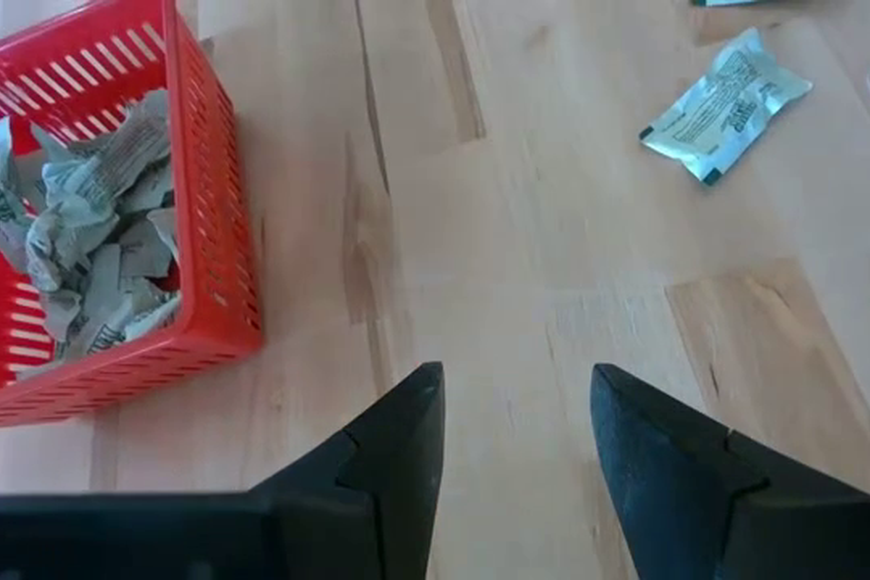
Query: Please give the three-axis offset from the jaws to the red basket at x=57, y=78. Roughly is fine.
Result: Left: 18 centimetres, then up: 7 centimetres, then forward: 13 centimetres
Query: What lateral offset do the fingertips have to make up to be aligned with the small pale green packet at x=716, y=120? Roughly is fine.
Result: Right: 8 centimetres
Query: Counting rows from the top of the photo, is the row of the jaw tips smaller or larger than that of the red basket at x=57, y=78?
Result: Larger
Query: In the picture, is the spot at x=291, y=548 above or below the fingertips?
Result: Below
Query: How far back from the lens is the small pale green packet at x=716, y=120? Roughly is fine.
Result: About 18 centimetres
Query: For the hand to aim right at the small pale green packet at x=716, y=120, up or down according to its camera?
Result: Up
